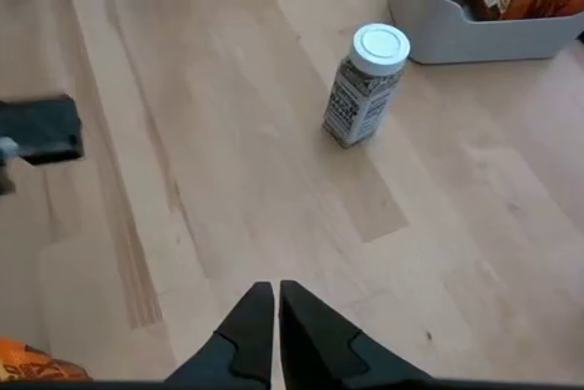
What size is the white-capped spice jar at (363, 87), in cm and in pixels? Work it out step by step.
Actual size ≈ 11.0 cm
Opposite edges: (343, 146), (385, 25)
Size in the image = √((385 − 343)² + (146 − 25)²) = 128 px
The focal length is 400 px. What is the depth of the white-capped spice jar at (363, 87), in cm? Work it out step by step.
Depth = focal length × actual size / size in the image = 400 × 11.0 / 128 = 34.4 cm
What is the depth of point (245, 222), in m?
0.370
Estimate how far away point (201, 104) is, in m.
0.428
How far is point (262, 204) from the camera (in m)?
0.377
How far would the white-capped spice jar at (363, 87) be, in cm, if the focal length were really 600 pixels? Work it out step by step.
Depth = focal length × actual size / size in the image = 600 × 11.0 / 128 = 51.6 cm
